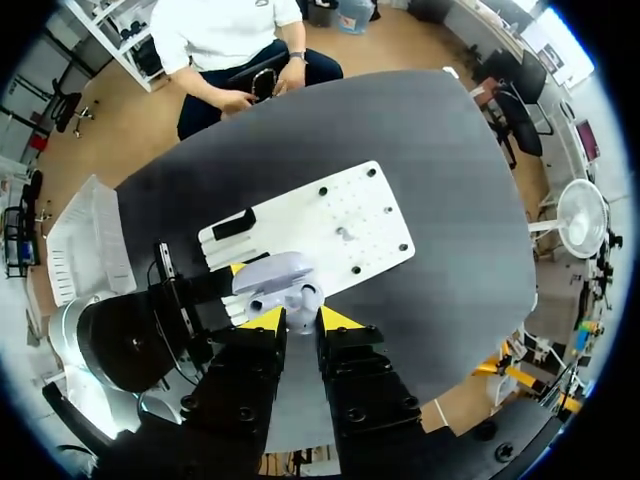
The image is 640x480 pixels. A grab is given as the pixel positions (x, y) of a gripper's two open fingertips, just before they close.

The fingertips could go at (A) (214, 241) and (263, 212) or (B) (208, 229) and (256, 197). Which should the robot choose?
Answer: A

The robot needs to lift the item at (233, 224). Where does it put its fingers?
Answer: [[232, 213], [243, 241]]

